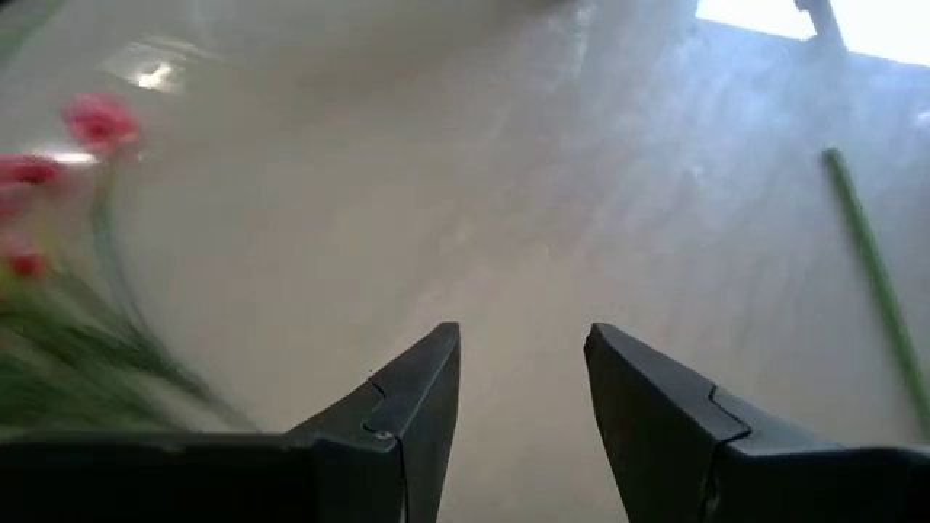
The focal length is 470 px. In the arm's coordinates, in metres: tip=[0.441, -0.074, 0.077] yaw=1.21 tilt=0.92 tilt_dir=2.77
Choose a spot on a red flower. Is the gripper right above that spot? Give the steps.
Red flower: at (98, 118)
Going straight down, the gripper lands at: (494, 431)
Offset right in the picture ≈ -0.216 m
Offset up in the picture ≈ 0.167 m
Picture right, in the arm's axes = (cos(yaw), sin(yaw)) = (cos(1.21), sin(1.21)) = (0.353, 0.936)
Picture up, in the arm's axes = (-sin(yaw), cos(yaw)) = (-0.936, 0.353)
Move = offset right * picture right + offset up * picture up = -0.216 * (0.353, 0.936) + 0.167 * (-0.936, 0.353) = (-0.233, -0.143) m
Goal = tip + move = (0.441, -0.074) + (-0.233, -0.143) = (0.208, -0.217) m
Distance to move = sqrt((-0.233)^2 + (-0.143)^2) = 0.273 m
Lined up (within 0.02 m)? 0.273 >= 0.02, so no
